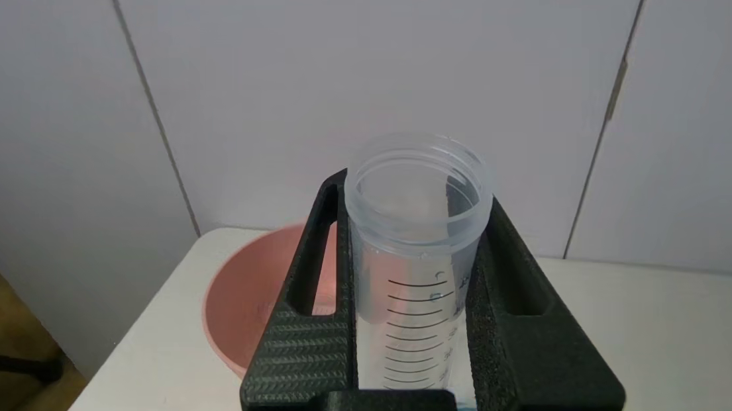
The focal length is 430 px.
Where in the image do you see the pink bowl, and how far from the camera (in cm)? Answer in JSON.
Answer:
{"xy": [244, 314], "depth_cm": 34.3}

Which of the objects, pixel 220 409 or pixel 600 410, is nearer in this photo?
pixel 600 410

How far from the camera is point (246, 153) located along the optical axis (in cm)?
41.7

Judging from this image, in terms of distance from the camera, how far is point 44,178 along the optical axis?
0.489 metres

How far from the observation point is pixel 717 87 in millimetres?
306

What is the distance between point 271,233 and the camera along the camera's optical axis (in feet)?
1.177

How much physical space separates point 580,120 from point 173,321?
0.395m

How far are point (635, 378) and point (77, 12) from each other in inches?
21.07

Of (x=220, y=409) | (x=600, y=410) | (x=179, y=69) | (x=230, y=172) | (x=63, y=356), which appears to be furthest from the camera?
(x=63, y=356)

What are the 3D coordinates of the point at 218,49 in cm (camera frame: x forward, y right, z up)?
(35.4, -12.4, 13.1)

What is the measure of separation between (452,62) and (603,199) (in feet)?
0.615

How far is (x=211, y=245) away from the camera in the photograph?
1.540ft

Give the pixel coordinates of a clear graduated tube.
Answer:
(419,280)

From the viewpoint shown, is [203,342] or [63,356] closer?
[203,342]

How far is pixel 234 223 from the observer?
1.581ft

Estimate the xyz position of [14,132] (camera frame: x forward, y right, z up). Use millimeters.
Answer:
(448, -375, 78)

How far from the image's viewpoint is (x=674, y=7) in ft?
0.919

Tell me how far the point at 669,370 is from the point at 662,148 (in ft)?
0.570

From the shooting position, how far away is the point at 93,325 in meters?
0.700
